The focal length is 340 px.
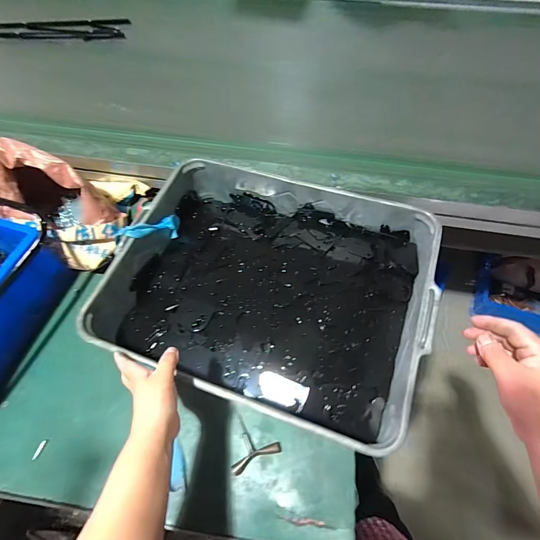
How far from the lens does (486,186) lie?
64.1cm

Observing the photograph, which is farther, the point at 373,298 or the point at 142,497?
the point at 373,298

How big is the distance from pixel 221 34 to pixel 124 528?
1196mm

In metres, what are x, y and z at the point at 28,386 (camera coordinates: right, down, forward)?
(-0.425, 0.204, 0.589)

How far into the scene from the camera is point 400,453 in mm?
1097

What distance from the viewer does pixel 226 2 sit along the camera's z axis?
3.274ft

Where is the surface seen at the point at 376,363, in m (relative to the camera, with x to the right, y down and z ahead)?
(0.172, 0.151, 0.541)

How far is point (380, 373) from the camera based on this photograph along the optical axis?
0.533 meters

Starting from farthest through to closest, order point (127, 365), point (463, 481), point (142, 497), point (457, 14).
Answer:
point (463, 481) > point (457, 14) > point (127, 365) > point (142, 497)

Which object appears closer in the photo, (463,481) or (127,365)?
(127,365)

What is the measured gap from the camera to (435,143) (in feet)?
3.431

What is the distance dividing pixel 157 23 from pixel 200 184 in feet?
2.044

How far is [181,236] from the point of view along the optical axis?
2.242 feet

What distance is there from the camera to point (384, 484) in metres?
1.070

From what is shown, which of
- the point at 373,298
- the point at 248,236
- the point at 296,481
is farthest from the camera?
the point at 248,236

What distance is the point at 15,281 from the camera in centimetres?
56.8

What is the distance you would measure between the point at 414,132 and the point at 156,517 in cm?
113.5

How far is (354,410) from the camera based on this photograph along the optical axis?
0.509 m

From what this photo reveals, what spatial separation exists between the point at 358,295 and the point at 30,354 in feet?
2.005

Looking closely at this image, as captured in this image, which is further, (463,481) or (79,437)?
(463,481)

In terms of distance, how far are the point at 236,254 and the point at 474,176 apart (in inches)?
19.08

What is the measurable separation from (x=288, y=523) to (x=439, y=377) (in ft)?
2.837

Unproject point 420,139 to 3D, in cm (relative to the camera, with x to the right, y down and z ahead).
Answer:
(47.2, -40.9, 105.2)
